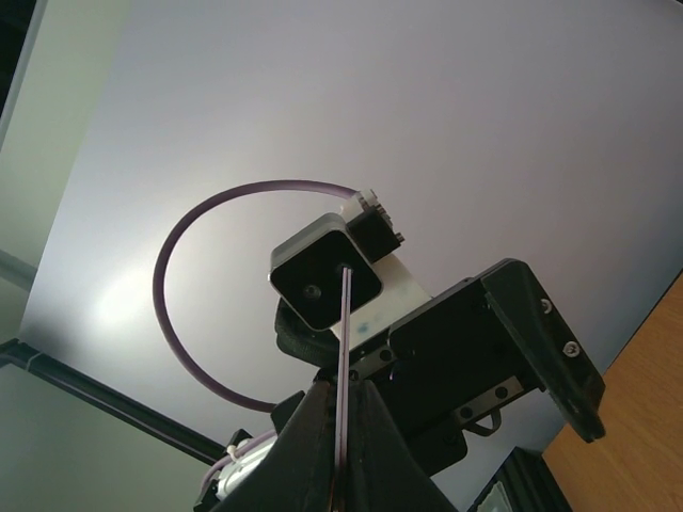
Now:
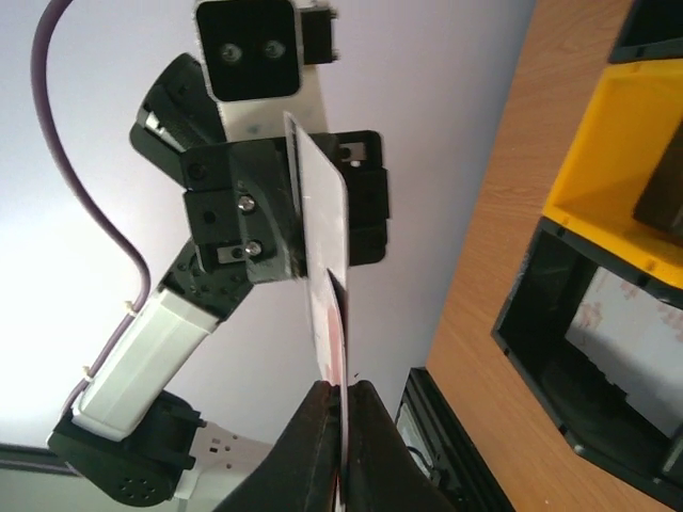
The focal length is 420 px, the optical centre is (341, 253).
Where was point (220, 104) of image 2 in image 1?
moved
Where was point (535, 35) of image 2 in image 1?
out of view
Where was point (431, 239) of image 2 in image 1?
[582, 323]
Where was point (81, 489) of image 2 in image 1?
[164, 453]
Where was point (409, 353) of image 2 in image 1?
[518, 431]
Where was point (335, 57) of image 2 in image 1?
moved
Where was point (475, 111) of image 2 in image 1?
[678, 204]
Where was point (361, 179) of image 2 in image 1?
moved
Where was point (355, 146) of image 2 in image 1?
moved
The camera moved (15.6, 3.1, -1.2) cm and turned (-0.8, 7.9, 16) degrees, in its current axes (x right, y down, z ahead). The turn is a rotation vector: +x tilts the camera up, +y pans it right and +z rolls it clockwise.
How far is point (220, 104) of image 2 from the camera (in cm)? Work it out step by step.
Match in image 1: it moved, so can't triangulate
Estimated depth ≈ 18.4 cm
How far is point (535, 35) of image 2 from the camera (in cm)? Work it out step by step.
Match in image 1: out of view, so can't triangulate
Estimated depth ≈ 58.0 cm
